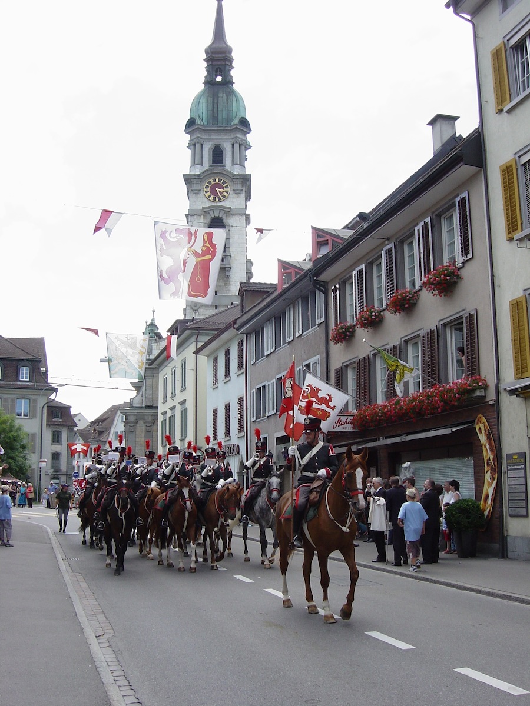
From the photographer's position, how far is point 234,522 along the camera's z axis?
53.6ft

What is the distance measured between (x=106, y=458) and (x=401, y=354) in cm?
909

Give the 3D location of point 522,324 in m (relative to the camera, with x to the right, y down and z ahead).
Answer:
(5.67, -0.63, 17.50)

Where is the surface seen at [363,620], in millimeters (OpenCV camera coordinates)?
(1175, 3216, 9539)

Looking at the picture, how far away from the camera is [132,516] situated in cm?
1538

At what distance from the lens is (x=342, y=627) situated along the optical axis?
29.8ft

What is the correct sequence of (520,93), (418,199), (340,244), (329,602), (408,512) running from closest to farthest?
(329,602) < (408,512) < (520,93) < (418,199) < (340,244)

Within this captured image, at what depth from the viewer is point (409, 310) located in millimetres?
22750

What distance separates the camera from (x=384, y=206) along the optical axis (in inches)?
1102

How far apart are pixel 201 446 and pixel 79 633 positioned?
43.7m

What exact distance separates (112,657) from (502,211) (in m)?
14.3

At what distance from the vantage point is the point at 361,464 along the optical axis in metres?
9.31

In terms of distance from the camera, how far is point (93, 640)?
8.41m

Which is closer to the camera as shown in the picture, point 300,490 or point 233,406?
point 300,490

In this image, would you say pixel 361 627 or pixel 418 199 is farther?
pixel 418 199

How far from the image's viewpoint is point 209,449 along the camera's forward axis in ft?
59.7

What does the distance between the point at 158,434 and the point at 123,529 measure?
2165 inches

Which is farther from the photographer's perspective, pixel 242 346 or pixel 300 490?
pixel 242 346

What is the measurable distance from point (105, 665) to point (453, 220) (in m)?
16.6

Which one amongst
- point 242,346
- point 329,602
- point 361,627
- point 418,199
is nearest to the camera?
point 361,627

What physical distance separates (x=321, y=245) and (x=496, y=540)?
16257mm

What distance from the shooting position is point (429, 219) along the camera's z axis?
863 inches

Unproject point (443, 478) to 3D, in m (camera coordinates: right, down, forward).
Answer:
(4.80, 3.38, 21.42)
